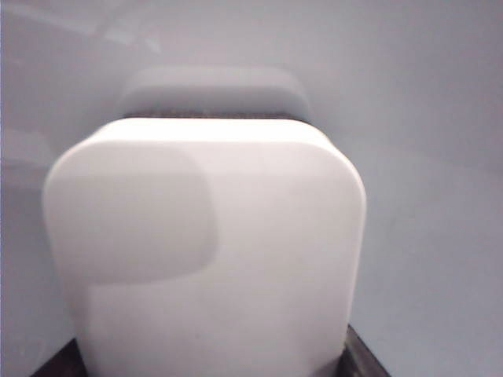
From the fingertips, the distance to the white rounded eraser seen at (207, 250) comes to 36 millimeters.
